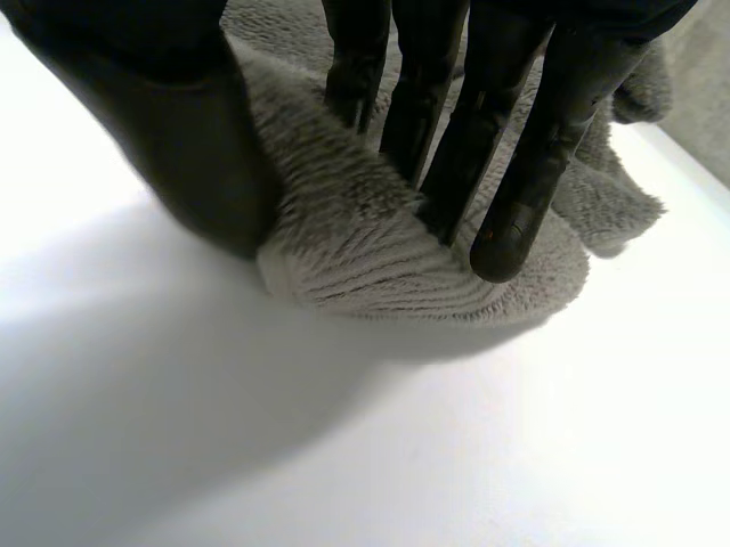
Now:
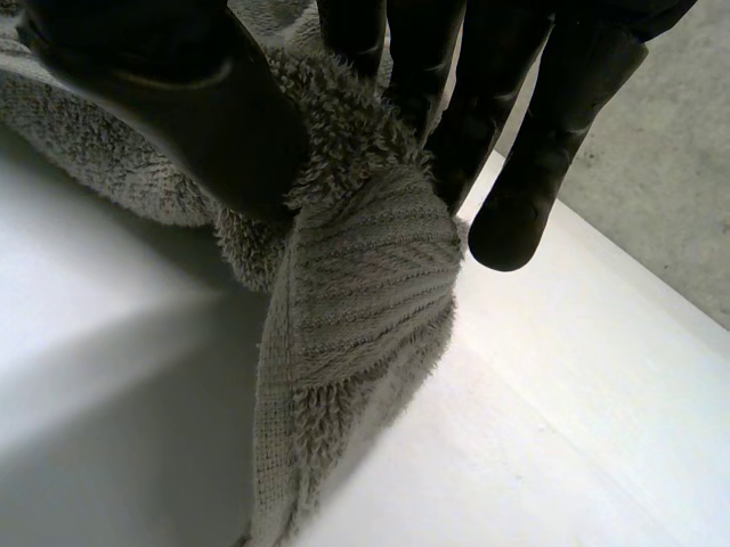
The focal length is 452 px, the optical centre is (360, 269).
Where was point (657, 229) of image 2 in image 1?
out of view
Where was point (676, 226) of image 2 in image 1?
out of view
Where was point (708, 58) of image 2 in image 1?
out of view
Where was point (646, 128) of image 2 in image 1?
out of view
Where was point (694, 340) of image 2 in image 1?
out of view
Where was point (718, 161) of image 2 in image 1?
out of view
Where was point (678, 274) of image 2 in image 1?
out of view
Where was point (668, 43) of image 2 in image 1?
out of view
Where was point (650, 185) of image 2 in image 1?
out of view
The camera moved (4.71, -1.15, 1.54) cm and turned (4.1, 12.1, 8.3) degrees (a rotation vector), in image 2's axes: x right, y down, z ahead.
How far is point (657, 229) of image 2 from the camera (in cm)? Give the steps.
In image 1: out of view, so can't triangulate
Depth ≈ 65.2 cm
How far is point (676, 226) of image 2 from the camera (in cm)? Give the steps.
In image 1: out of view, so can't triangulate
Depth ≈ 63.9 cm
